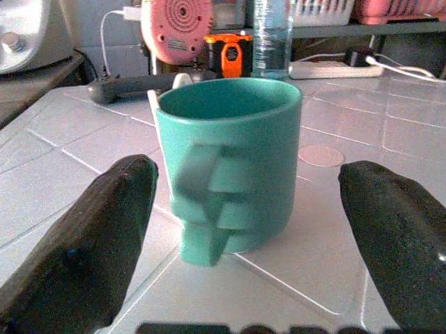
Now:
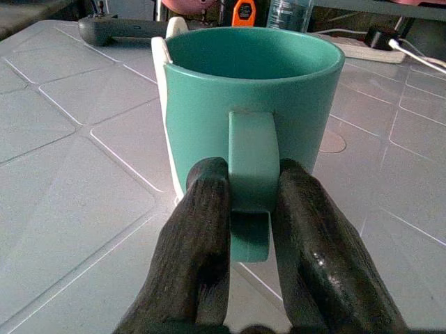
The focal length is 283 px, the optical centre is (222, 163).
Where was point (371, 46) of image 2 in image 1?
[351, 65]
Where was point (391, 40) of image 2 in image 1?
[368, 57]
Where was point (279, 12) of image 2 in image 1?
[263, 49]
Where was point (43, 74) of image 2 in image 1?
[64, 136]
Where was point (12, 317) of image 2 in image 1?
out of view
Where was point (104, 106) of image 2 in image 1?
[122, 156]
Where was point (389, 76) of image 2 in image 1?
[372, 89]
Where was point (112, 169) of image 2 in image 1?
hidden
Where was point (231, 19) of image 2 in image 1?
[221, 63]
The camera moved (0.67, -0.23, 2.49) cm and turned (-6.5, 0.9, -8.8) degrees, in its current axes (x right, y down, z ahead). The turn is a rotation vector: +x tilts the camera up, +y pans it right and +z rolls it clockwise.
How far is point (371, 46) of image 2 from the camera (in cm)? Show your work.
Same point in image 1: (351, 65)
Lens distortion: small
With the camera's turn undone = (351, 65) rotated by (6.5, -0.9, 8.8) degrees = (368, 50)
Shift in y = 50 - 46 = 4 px, too small to triangulate
Estimated depth ≈ 49.0 cm
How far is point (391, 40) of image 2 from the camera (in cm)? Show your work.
Same point in image 1: (368, 57)
Lens distortion: small
With the camera's turn undone = (368, 57) rotated by (6.5, -0.9, 8.8) degrees = (386, 45)
Shift in x = 386 - 391 = -5 px, too small to triangulate
Estimated depth ≈ 47.4 cm
